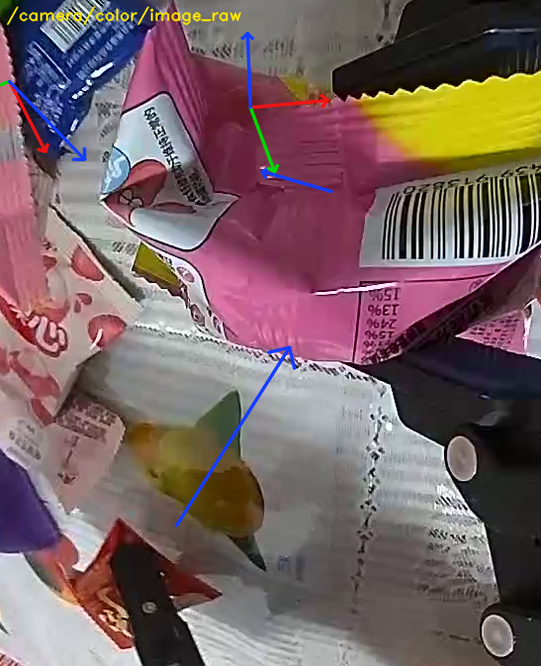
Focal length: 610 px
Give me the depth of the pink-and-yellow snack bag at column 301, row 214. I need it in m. roughly 0.093m
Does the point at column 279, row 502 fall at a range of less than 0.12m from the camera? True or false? false
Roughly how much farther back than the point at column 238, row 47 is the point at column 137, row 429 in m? roughly 0.091m
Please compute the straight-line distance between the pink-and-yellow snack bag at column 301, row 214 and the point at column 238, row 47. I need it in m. roughly 0.083m
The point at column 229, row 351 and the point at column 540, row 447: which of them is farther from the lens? the point at column 229, row 351
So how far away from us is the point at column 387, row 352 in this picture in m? roughly 0.101m
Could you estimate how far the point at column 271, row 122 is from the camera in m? roughly 0.098m
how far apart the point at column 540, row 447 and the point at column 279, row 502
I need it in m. roughly 0.162m
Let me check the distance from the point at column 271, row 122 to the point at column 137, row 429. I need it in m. roughly 0.172m
